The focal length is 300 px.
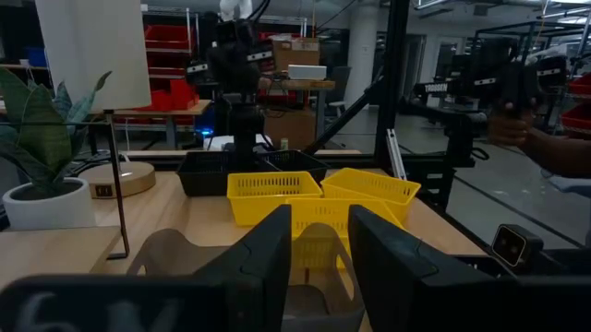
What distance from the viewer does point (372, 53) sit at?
14.151 feet

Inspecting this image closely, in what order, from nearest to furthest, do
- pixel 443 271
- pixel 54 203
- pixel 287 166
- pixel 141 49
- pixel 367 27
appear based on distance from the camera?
pixel 443 271
pixel 54 203
pixel 141 49
pixel 287 166
pixel 367 27

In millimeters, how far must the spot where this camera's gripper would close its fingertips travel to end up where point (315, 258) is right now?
264

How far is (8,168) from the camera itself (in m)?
0.446

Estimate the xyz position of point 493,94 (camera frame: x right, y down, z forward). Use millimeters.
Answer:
(340, -130, 514)

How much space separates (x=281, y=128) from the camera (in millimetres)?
2762

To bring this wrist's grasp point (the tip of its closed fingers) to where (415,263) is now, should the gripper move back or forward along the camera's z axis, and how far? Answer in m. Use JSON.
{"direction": "back", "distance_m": 0.045}

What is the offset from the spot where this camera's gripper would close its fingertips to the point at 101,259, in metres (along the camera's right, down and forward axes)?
(-0.230, 0.082, 0.221)

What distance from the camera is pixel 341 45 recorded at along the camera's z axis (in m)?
4.367

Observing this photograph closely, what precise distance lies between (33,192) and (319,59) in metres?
2.537

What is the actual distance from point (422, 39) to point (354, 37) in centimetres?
115.4

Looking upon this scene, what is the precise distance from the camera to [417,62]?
4670 mm

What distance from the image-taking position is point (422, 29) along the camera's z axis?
15.069 ft

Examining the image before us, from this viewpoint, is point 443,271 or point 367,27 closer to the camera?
point 443,271

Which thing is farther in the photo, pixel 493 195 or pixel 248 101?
pixel 493 195

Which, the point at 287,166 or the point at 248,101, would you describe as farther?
the point at 287,166

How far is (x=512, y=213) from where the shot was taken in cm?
251.0

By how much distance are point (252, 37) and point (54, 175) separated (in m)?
0.406

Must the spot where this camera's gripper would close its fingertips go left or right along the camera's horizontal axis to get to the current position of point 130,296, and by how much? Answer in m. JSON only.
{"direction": "left", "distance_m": 0.029}

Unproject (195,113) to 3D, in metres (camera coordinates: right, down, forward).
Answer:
(-0.827, -0.448, 2.408)

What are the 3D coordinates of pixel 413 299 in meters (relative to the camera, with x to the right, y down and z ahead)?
(0.024, 0.027, 0.062)

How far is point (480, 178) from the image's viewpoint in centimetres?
329.4

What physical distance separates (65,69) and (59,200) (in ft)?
0.720

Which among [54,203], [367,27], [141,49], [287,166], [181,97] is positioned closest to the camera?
[54,203]

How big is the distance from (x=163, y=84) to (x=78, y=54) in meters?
4.523

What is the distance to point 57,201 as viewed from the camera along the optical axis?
0.418 m

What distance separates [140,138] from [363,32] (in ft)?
11.029
